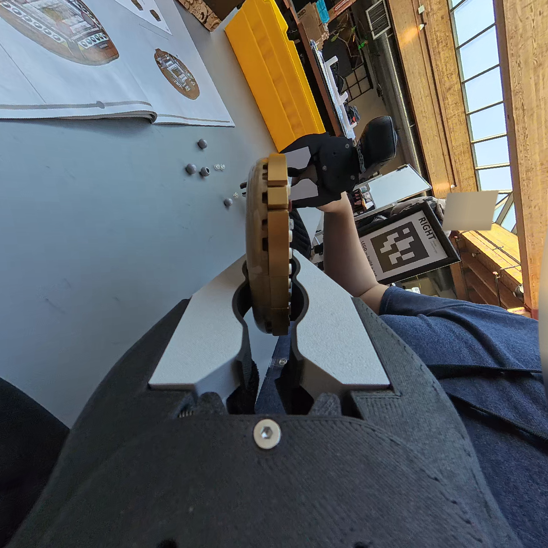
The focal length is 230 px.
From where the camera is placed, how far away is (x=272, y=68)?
0.474 m

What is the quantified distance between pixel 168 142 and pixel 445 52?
7654 mm

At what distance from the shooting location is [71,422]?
110mm

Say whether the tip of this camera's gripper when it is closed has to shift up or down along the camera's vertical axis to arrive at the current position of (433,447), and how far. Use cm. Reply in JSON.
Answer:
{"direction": "down", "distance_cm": 5.3}

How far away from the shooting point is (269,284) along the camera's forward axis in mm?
96

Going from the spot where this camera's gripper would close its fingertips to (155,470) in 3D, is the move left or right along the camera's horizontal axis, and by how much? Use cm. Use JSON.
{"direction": "left", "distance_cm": 2.3}

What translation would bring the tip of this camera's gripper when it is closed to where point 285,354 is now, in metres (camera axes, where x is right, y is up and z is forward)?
(0.015, -0.114, 0.132)

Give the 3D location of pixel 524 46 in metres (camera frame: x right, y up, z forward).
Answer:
(3.117, 2.833, 2.858)

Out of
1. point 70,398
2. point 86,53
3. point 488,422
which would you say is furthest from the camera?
point 488,422

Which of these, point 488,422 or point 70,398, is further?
point 488,422

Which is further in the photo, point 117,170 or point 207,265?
point 207,265

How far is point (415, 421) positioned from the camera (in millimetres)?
56

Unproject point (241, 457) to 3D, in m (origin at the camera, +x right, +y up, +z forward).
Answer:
(-0.007, -0.037, 0.047)

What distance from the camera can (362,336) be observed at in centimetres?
7.7

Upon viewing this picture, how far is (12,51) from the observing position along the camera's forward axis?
0.130m

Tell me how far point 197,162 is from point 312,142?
152 millimetres

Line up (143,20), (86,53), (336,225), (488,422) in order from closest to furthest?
(86,53) → (488,422) → (143,20) → (336,225)

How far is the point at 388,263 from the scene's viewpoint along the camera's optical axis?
33.39 inches

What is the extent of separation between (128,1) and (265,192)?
1.047ft

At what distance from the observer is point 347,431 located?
50 millimetres

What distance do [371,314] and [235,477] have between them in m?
0.065

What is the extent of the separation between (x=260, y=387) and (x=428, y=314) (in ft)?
0.870

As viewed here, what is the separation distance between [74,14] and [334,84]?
1.996 m

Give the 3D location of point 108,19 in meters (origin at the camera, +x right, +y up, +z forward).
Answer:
(-0.146, 0.224, 0.203)

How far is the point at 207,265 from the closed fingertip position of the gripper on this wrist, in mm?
97

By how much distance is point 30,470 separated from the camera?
0.083 meters

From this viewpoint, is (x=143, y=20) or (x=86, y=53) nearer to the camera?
(x=86, y=53)
